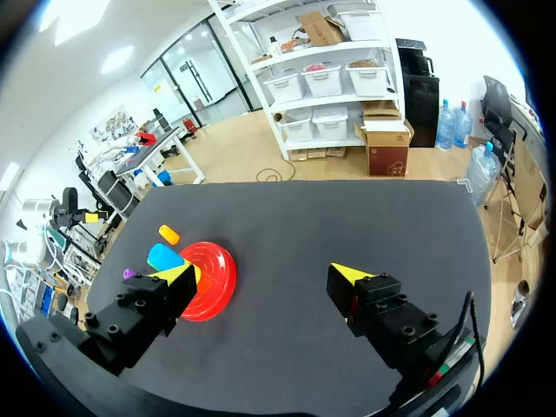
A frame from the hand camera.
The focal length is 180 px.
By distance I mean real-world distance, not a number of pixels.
| Distance (the spot at column 327, row 114, the spot at column 242, row 104) | 2.62 metres |
| the spot at column 242, row 104 depth value | 3.49 metres |
| the spot at column 367, row 292 camera distance | 0.07 metres |
| the spot at column 327, row 114 z distance from camera | 1.48 metres |
| farther object (the spot at column 392, row 134 | the spot at column 209, row 92) | The spot at column 209, row 92 |
| sensor-to-spot at column 136, row 116 distance | 3.13 metres |
| distance camera to the spot at column 325, row 88 | 1.25 metres |
